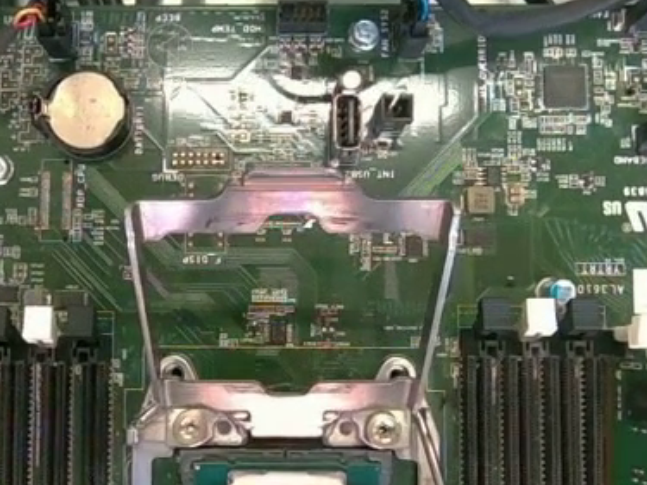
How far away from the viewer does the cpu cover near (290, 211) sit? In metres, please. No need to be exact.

Around 0.17 metres.

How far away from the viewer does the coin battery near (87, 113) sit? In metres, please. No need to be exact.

Around 0.17 metres.

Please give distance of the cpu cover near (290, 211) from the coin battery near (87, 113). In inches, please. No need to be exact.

2 inches or so.

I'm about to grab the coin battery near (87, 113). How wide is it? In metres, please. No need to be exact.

0.02 metres

